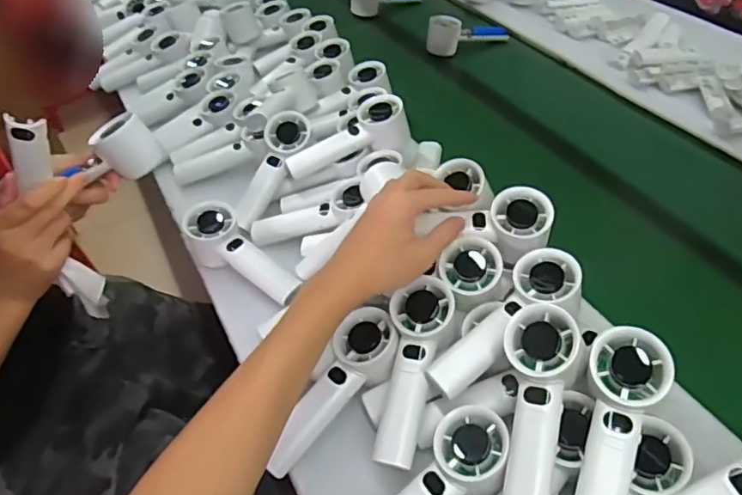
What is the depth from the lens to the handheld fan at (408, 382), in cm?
50.7
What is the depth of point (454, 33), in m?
1.038
